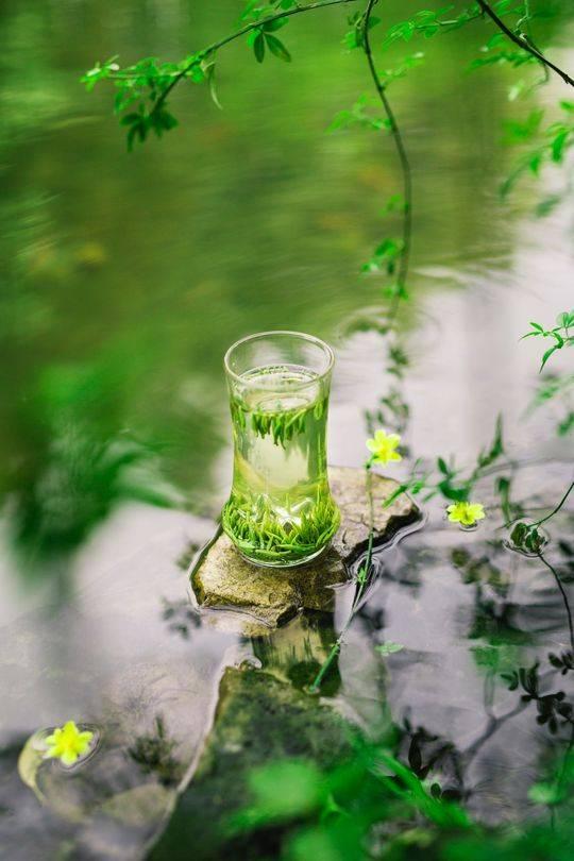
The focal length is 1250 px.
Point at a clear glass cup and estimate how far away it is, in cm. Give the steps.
Pixel: (279, 449)
Endpoints: (279, 332), (281, 566)
Apparent size = sqrt((281 - 279)^2 + (566 - 332)^2) = 234 px
Physical size: about 14.5 cm
Distance = focal length * physical size / apparent size = 1250 * 14.5 / 234 = 77.5 cm
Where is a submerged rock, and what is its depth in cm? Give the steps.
Pixel: (313, 577)
Endpoints: (202, 607), (406, 496)
Apparent size = sqrt((406 - 202)^2 + (607 - 496)^2) = 232 px
Physical size: about 14.6 cm
Distance = focal length * physical size / apparent size = 1250 * 14.6 / 232 = 78.7 cm
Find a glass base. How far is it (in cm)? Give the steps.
Pixel: (284, 563)
Endpoints: (241, 558), (327, 549)
Apparent size = sqrt((327 - 241)^2 + (558 - 549)^2) = 86 px
Physical size: about 5.4 cm
Distance = focal length * physical size / apparent size = 1250 * 5.4 / 86 = 78.5 cm
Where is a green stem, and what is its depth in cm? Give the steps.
Pixel: (360, 588)
Endpoints: (316, 692), (369, 460)
Apparent size = sqrt((369 - 316)^2 + (692 - 460)^2) = 238 px
Physical size: about 13.9 cm
Distance = focal length * physical size / apparent size = 1250 * 13.9 / 238 = 73.0 cm
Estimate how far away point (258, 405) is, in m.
0.760
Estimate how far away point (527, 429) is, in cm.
88.9
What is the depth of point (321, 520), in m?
0.787
